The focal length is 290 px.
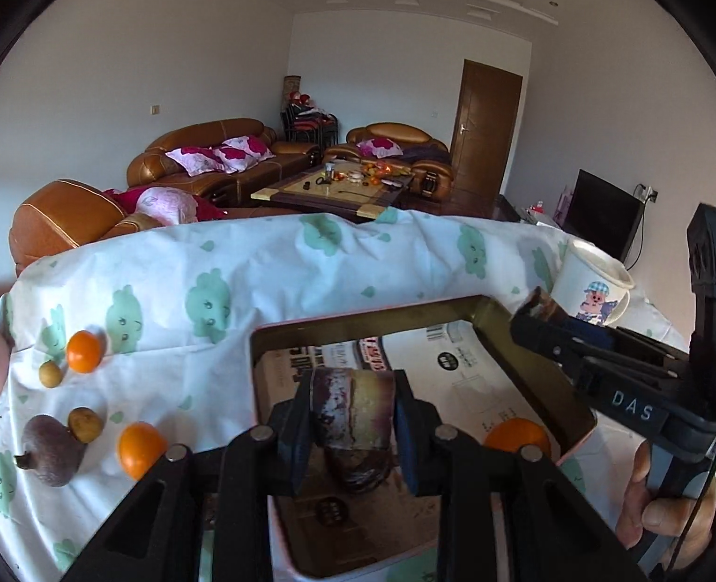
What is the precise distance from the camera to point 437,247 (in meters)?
0.299

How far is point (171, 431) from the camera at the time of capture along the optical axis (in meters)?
0.144

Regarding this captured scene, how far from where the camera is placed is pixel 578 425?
0.142 meters

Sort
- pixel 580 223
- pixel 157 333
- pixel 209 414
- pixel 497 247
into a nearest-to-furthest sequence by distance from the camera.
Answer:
pixel 209 414 < pixel 157 333 < pixel 497 247 < pixel 580 223

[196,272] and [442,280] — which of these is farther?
[442,280]

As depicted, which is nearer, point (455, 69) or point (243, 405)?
point (243, 405)

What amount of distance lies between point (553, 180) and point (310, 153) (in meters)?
2.831

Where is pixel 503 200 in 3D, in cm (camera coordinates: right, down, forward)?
(222.1, -140.0, 382.3)

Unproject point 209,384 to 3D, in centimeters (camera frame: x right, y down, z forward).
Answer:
(-10.7, 6.6, 17.9)

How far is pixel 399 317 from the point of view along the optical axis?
0.711ft

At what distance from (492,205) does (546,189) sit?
1110 millimetres

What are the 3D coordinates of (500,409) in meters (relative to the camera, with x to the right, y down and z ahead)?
(0.110, 0.089, 0.187)

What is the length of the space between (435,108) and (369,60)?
4.077 ft

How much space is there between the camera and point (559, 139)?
2.276 metres

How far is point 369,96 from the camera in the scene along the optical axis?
3.541 metres

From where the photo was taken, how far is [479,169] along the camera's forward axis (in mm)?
3835

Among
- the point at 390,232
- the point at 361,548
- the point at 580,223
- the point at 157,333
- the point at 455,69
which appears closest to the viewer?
the point at 361,548

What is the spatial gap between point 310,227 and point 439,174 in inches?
126.93

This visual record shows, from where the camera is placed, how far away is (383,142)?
3.257 m

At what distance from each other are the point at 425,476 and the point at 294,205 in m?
1.552

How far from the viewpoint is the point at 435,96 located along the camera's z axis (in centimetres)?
337.1

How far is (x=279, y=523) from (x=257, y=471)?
5.4 centimetres

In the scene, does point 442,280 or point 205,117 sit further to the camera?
point 205,117
